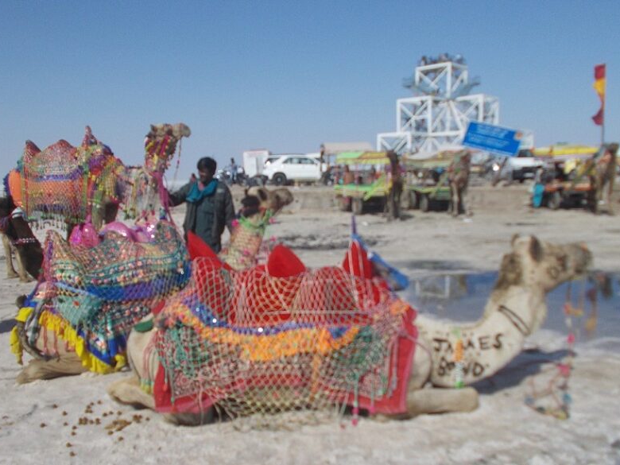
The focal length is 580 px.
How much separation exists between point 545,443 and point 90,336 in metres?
3.19

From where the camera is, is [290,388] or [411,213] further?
[411,213]

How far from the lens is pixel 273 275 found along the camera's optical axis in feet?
12.1

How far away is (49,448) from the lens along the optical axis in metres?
3.38

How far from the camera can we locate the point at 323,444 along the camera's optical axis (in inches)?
129

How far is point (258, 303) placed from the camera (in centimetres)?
364

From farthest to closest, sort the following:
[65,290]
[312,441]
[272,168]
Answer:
[272,168] > [65,290] > [312,441]

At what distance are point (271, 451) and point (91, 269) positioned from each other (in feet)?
6.81

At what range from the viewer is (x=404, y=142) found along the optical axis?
57924mm

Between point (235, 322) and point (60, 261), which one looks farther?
point (60, 261)

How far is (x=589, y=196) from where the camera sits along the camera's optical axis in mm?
16706

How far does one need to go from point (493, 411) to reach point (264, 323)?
1.54 metres

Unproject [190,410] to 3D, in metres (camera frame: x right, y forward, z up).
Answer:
(-0.71, 3.46, -1.06)

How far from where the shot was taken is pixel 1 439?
3.51m

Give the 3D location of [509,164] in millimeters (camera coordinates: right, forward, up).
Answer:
(9581, 28206, 3278)

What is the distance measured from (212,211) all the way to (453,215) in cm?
1276

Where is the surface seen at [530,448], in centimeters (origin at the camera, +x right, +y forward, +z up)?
(120, 320, -117)

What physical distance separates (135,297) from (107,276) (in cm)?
26

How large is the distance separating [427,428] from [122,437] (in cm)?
180

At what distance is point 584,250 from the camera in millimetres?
3620

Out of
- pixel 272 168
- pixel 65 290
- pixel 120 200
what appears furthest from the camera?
pixel 272 168

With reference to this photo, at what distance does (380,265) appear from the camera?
3.59 meters
